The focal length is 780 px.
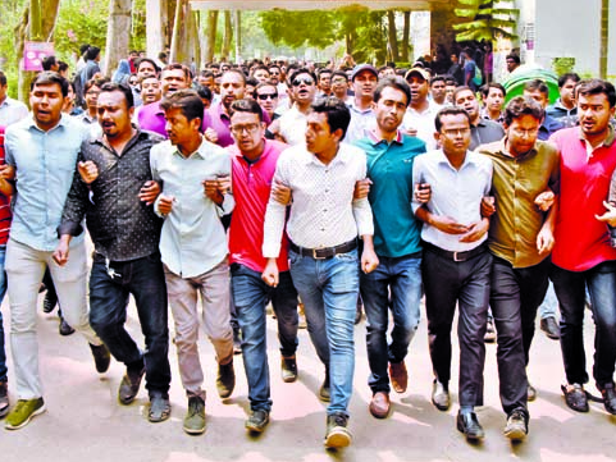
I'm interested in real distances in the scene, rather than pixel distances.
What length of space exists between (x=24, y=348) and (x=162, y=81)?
10.2 ft

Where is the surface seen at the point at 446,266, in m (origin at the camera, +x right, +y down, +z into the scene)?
(0.80, 0.21, 4.55)

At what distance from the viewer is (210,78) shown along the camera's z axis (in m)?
9.35

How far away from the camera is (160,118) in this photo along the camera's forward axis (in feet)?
20.5

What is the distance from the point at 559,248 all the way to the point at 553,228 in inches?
6.3

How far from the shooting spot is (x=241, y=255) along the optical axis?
4.59 m

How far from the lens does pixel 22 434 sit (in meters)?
4.54

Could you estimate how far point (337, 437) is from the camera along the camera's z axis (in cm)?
419

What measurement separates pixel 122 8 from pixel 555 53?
844 centimetres

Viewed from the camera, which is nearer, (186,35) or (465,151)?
(465,151)

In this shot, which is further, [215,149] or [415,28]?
[415,28]

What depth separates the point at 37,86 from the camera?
4.67 meters

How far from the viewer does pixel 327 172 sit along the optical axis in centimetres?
441

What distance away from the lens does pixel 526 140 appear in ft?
14.6

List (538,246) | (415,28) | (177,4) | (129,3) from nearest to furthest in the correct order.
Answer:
1. (538,246)
2. (129,3)
3. (177,4)
4. (415,28)

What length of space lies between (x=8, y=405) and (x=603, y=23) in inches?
400

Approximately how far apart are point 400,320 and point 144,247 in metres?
1.60

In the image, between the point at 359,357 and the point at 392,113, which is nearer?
the point at 392,113

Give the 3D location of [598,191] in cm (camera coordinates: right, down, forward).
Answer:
(168, -23, 458)

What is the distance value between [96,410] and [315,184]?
6.65 feet

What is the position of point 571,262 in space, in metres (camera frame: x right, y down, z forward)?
(1.55, 0.19, 4.66)

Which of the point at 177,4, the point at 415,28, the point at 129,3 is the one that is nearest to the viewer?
the point at 129,3

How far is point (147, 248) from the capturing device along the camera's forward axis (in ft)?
15.2
